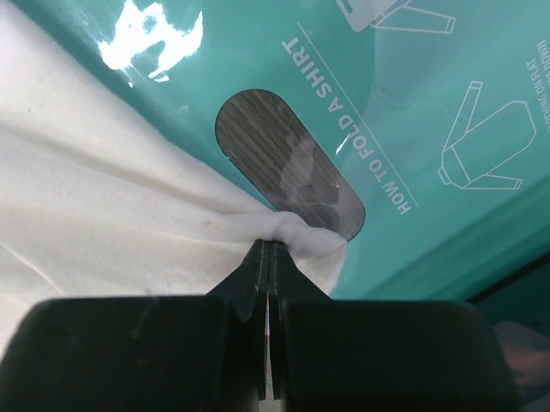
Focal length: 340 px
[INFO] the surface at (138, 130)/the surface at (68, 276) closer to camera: surface at (138, 130)
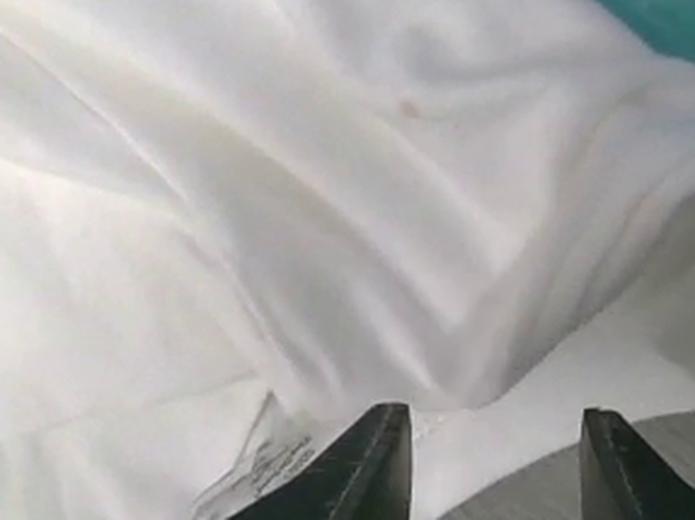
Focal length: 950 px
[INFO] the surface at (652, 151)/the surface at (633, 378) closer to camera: surface at (652, 151)
